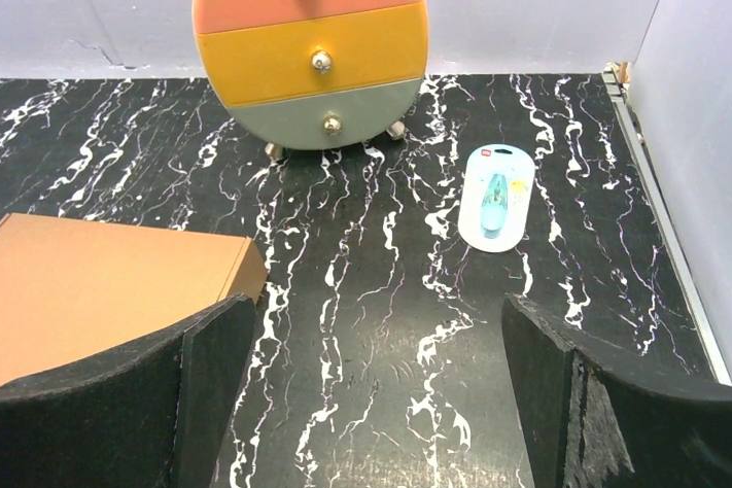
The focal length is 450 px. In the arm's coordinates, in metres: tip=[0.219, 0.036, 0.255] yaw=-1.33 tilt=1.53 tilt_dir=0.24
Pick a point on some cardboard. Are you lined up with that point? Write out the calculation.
Cardboard: pixel (74, 283)
Spot straight below the gripper: (407, 468)
Offset right in the picture ≈ -0.287 m
Offset up in the picture ≈ 0.141 m
Picture right, in the arm's axes = (cos(yaw), sin(yaw)) = (cos(-1.33), sin(-1.33)) = (0.238, -0.971)
Picture up, in the arm's axes = (-sin(yaw), cos(yaw)) = (0.971, 0.238)
Move = offset right × picture right + offset up × picture up = -0.287 × (0.238, -0.971) + 0.141 × (0.971, 0.238) = (0.069, 0.312) m
Target = tip + move = (0.219, 0.036) + (0.069, 0.312) = (0.288, 0.348) m
Length of the move = √(0.069² + 0.312²) = 0.320 m
Lined up (within 0.02 m)? 0.320 ≥ 0.02, so no
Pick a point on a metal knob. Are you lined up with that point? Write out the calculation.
Metal knob: pixel (322, 61)
Spot straight below the gripper: (407, 468)
Offset right in the picture ≈ -0.068 m
Offset up in the picture ≈ 0.342 m
Picture right, in the arm's axes = (cos(yaw), sin(yaw)) = (cos(-1.33), sin(-1.33)) = (0.238, -0.971)
Picture up, in the arm's axes = (-sin(yaw), cos(yaw)) = (0.971, 0.238)
Move = offset right × picture right + offset up × picture up = -0.068 × (0.238, -0.971) + 0.342 × (0.971, 0.238) = (0.316, 0.147) m
Target = tip + move = (0.219, 0.036) + (0.316, 0.147) = (0.535, 0.183) m
Length of the move = √(0.316² + 0.147²) = 0.349 m
Lined up (within 0.02 m)? 0.349 ≥ 0.02, so no
